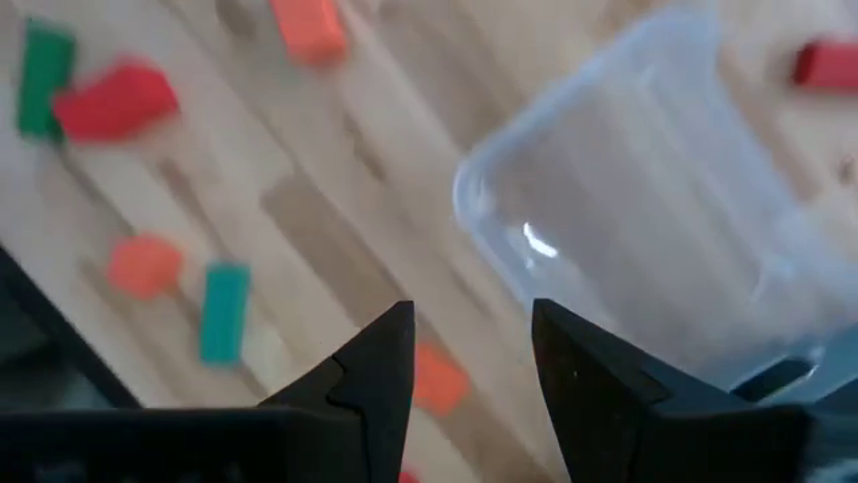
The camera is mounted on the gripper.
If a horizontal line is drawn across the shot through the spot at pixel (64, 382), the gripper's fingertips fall above it.
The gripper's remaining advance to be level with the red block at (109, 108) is 0.187 metres.
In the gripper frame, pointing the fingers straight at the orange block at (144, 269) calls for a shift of 0.204 metres to the left and 0.060 metres down.
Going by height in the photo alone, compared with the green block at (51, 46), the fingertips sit lower.
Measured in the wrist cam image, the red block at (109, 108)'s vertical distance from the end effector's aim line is 0.040 metres up.
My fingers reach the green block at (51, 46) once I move 0.263 metres to the left, 0.076 metres up and 0.211 metres forward.
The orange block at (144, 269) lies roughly 0.268 metres from the fingertips.
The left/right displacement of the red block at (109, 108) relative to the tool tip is 0.218 metres to the left.
